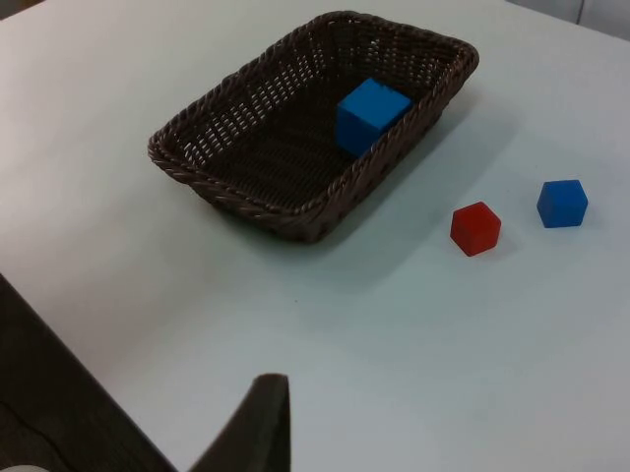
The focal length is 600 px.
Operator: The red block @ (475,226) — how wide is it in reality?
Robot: 41 mm
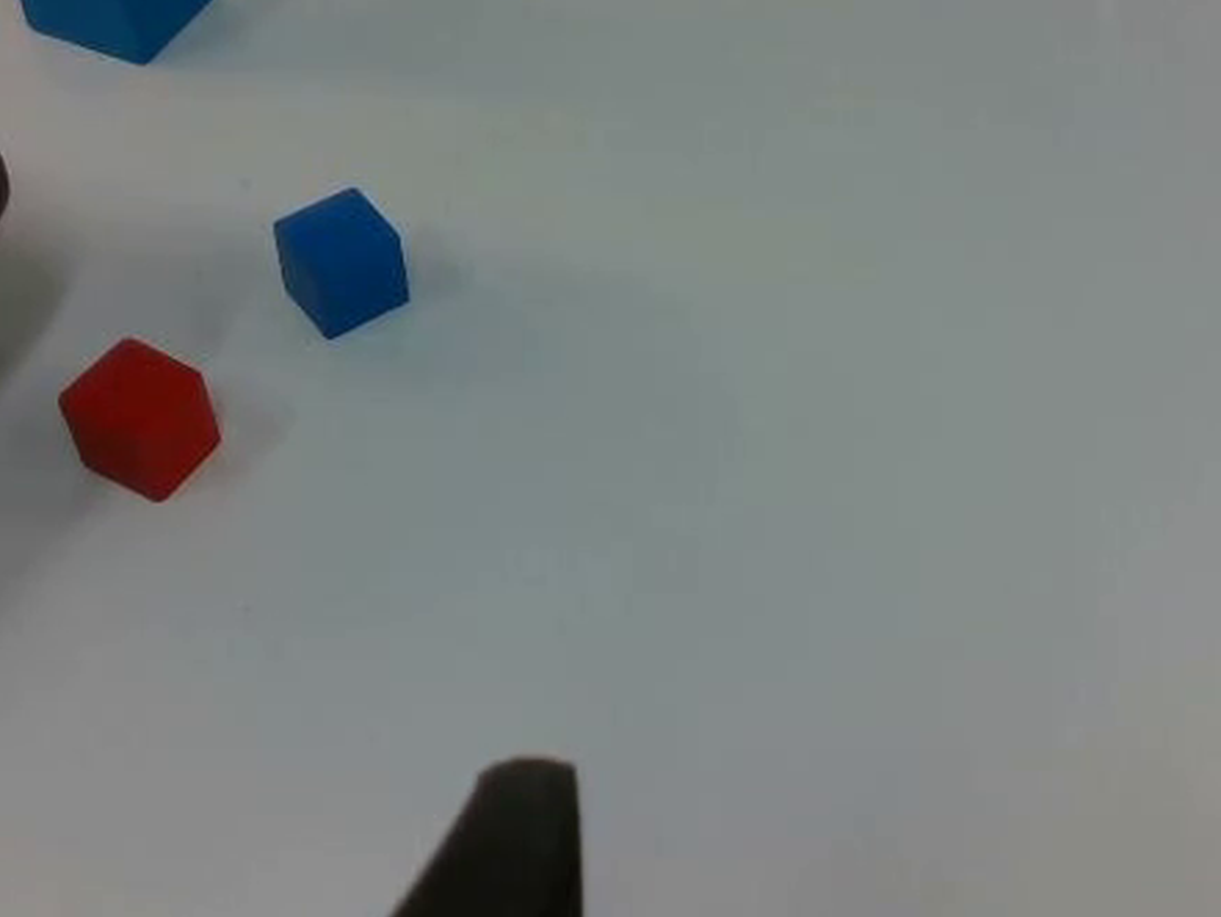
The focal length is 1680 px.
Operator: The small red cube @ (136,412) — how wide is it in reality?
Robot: 39 mm
